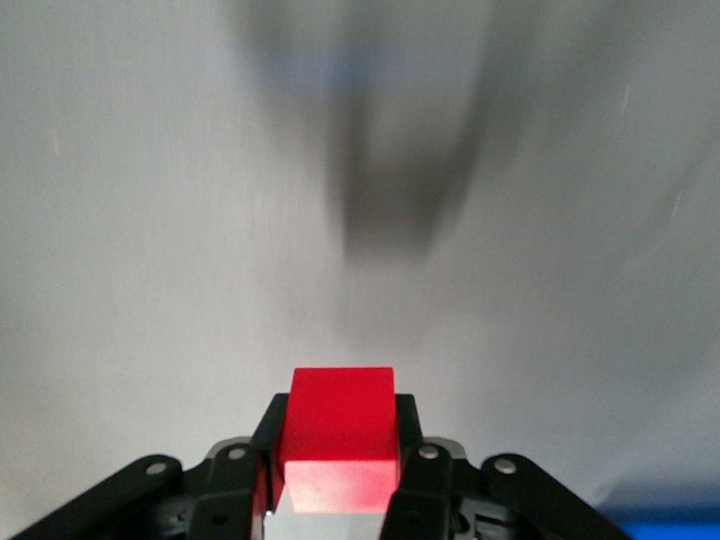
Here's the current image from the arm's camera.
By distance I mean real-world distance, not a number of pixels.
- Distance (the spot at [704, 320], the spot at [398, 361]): 16.3 cm.
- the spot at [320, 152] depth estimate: 16.3 cm.
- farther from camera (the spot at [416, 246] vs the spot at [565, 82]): The spot at [416, 246].
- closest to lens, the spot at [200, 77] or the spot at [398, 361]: The spot at [200, 77].
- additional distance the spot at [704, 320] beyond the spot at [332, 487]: 9.1 cm.
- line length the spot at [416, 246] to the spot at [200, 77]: 10.6 cm.
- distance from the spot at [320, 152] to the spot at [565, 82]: 9.0 cm.
